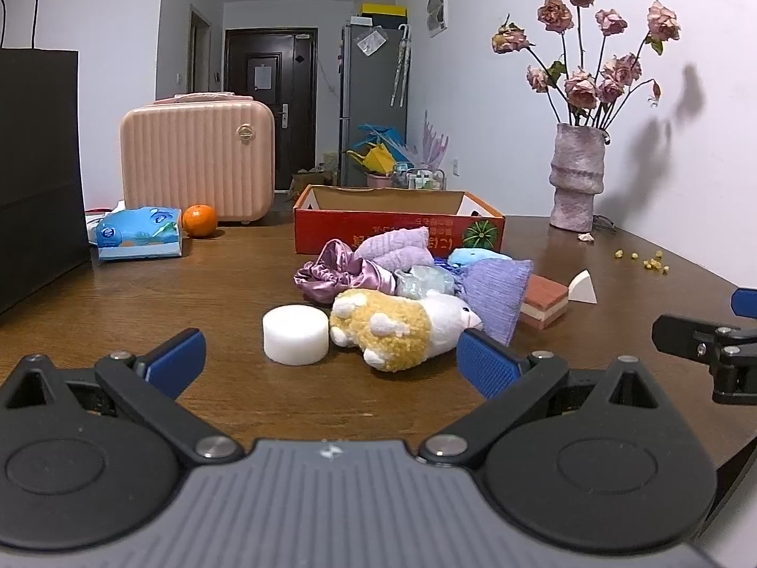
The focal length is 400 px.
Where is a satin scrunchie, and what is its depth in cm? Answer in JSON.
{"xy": [335, 272], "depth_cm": 44.6}
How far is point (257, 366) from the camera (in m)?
0.329
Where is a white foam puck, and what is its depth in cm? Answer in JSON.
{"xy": [295, 334], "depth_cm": 33.1}
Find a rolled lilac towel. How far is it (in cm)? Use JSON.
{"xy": [394, 243], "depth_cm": 44.6}
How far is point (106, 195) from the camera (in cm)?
281.4
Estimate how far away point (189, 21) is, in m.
3.208
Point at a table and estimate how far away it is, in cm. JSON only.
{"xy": [134, 294], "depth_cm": 45.3}
